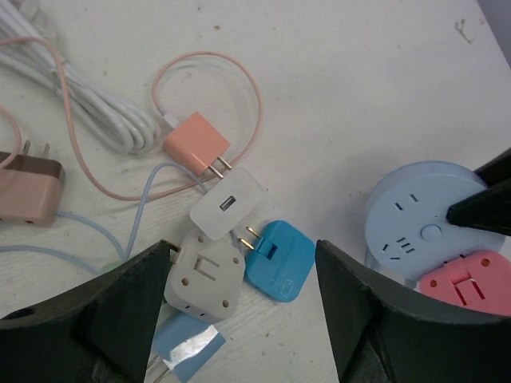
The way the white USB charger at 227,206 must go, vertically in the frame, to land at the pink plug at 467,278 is down.
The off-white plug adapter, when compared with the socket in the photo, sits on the left.
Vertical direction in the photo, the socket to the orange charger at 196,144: up.
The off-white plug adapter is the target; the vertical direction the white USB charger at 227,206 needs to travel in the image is down.
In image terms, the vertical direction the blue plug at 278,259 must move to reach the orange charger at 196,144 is up.
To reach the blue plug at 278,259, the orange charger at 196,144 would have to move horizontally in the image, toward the right.
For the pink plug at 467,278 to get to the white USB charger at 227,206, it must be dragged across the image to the left.
